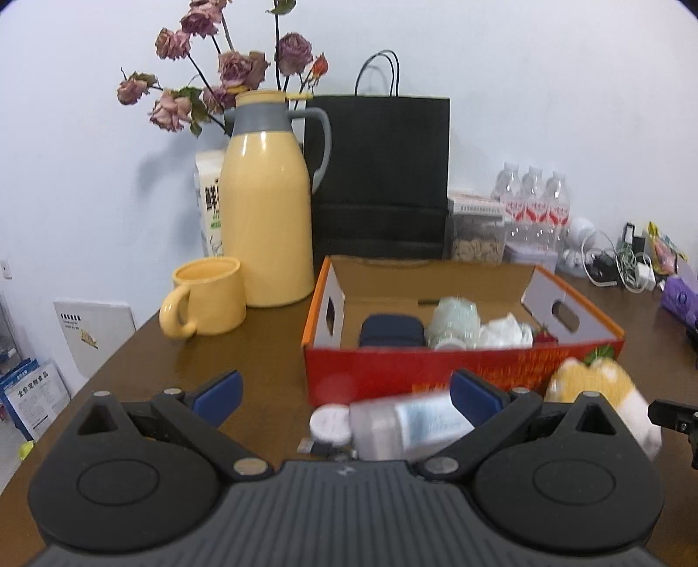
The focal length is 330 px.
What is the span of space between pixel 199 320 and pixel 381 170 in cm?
38.0

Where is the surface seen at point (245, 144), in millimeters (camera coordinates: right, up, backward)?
(-139, 199, -397)

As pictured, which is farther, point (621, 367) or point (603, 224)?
point (603, 224)

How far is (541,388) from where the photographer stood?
0.265 m

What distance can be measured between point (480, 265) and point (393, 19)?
537mm

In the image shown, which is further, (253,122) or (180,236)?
(180,236)

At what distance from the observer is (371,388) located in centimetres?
26.3

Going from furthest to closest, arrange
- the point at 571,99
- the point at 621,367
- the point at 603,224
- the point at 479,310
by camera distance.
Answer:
1. the point at 603,224
2. the point at 571,99
3. the point at 479,310
4. the point at 621,367

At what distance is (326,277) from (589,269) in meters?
0.658

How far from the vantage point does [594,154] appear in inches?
22.35

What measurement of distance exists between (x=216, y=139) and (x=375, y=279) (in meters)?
0.481

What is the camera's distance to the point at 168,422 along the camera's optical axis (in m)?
0.074

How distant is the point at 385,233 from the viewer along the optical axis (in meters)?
0.572

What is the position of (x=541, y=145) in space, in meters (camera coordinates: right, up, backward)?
(0.433, 0.324, -0.580)

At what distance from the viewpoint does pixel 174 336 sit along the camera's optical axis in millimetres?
344

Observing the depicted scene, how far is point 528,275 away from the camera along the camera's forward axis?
1.490ft

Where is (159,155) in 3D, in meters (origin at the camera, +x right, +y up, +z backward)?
(-0.447, 0.322, -0.634)

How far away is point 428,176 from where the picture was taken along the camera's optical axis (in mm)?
525

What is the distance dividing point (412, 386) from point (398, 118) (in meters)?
0.443

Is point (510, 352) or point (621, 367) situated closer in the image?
point (510, 352)

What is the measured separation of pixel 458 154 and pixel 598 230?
378 millimetres

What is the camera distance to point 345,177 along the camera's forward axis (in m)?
0.546

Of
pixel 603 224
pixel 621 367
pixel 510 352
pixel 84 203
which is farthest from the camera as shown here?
pixel 84 203
